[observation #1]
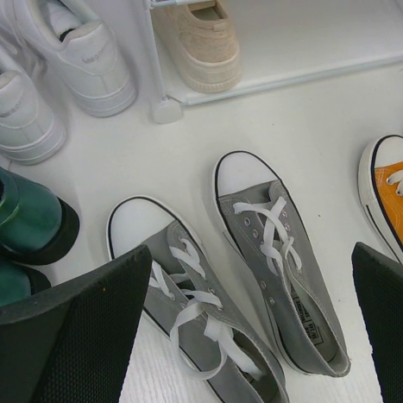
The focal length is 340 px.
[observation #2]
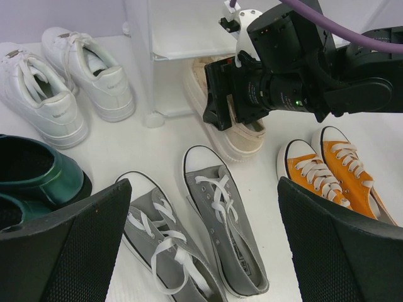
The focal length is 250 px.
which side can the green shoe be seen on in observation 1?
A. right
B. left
B
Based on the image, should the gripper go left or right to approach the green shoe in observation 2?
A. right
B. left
B
